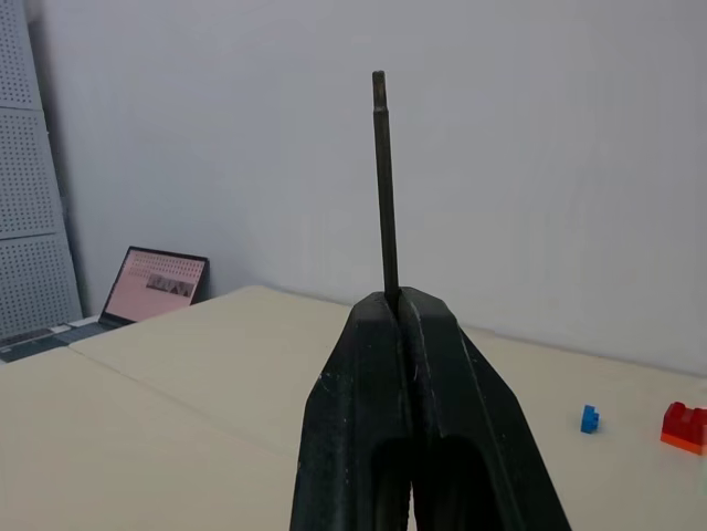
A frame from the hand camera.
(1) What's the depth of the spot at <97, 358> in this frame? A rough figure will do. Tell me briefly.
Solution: Roughly 636 mm from the viewpoint.
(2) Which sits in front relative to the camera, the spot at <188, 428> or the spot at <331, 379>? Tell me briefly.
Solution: The spot at <331, 379> is closer.
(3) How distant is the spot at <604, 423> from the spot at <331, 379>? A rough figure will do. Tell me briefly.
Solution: Around 489 mm, point to point.
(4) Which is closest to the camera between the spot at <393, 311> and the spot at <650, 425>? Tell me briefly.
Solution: The spot at <393, 311> sits closer.
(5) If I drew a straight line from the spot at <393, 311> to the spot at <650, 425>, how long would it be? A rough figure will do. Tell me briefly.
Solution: My estimate is 486 mm.
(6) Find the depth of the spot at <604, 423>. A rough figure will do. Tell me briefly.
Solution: Looks like 449 mm.
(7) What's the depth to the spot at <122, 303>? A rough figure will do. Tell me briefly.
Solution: 1168 mm.
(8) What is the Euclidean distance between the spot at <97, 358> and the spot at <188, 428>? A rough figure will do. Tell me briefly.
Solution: Approximately 269 mm.
